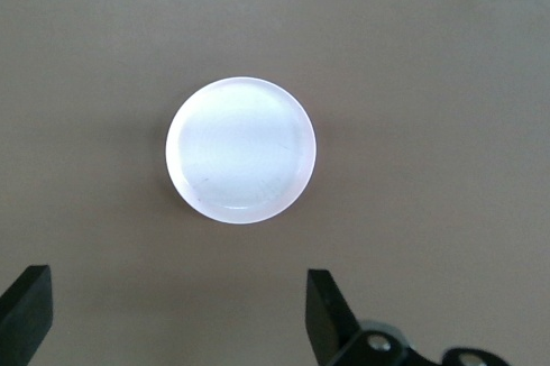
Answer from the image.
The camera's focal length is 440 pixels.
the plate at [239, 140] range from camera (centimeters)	55
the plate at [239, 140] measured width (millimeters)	184
